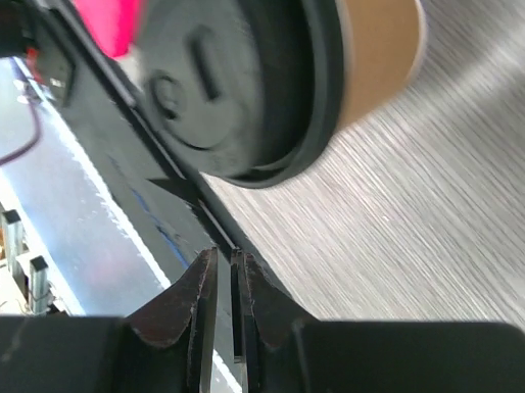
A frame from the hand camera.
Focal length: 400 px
Q: Measure the gap from the fingertips to the black lid. Tell me briefly.
A: Looks like 66mm.
